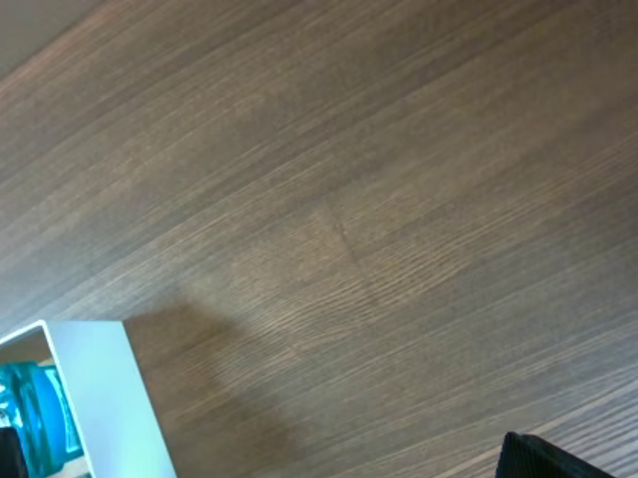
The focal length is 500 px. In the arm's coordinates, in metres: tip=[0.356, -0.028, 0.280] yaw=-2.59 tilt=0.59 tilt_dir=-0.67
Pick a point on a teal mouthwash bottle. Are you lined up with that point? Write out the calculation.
Teal mouthwash bottle: pixel (23, 404)
Where the gripper would land: (360, 363)
Error right in the picture ≈ -0.195 m
Error up in the picture ≈ -0.022 m
Picture right, in the arm's axes = (cos(yaw), sin(yaw)) = (cos(-2.59), sin(-2.59)) = (-0.852, -0.524)
Picture up, in the arm's axes = (-sin(yaw), cos(yaw)) = (0.524, -0.852)
Move = error right × picture right + error up × picture up = -0.195 × (-0.852, -0.524) + (-0.022) × (0.524, -0.852) = (0.155, 0.121) m
Goal = tip + move = (0.356, -0.028) + (0.155, 0.121) = (0.511, 0.093) m
Distance to move = √(0.155² + 0.121²) = 0.197 m
Lined up (within 0.02 m)? 0.197 ≥ 0.02, so no
